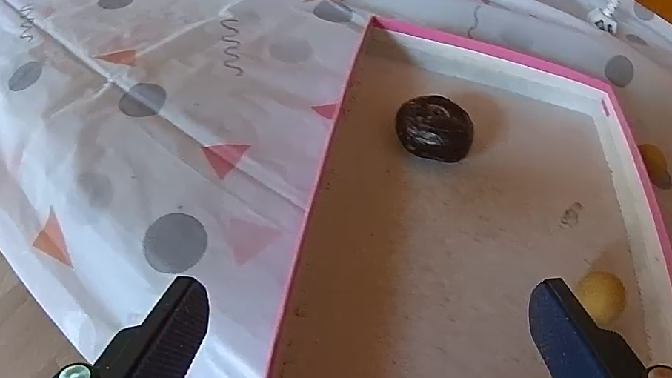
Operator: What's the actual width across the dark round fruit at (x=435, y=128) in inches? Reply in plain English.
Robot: The dark round fruit at (x=435, y=128) has a width of 1.7 in.
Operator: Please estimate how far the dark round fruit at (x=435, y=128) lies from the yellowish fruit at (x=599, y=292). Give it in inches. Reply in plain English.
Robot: The distance from the dark round fruit at (x=435, y=128) to the yellowish fruit at (x=599, y=292) is 4.7 in.
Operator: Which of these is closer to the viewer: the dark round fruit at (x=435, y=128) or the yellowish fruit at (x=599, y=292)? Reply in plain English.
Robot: For the dark round fruit at (x=435, y=128) versus the yellowish fruit at (x=599, y=292), closer to the camera is the yellowish fruit.
